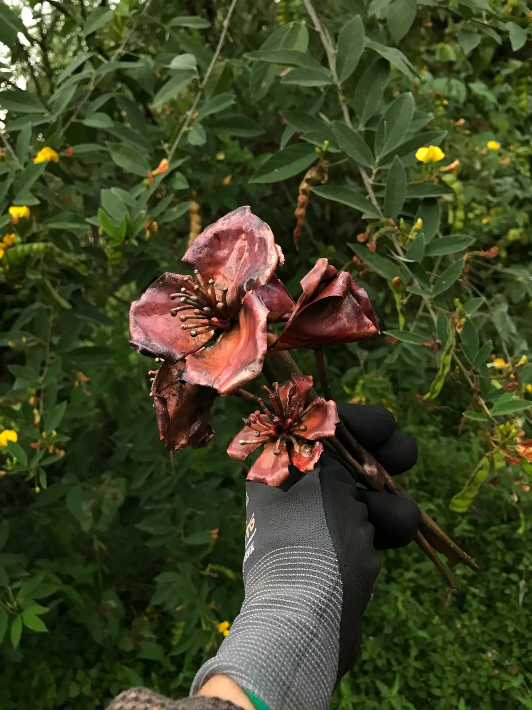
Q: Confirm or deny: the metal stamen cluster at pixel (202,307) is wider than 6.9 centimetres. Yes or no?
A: No
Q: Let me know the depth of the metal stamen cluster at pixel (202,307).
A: Approx. 59.3 centimetres
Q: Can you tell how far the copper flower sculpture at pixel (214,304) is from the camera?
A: Approx. 58.4 centimetres
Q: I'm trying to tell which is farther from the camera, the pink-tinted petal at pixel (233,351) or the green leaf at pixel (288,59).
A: The green leaf
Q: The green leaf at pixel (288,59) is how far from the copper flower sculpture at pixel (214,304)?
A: Approx. 39.5 centimetres
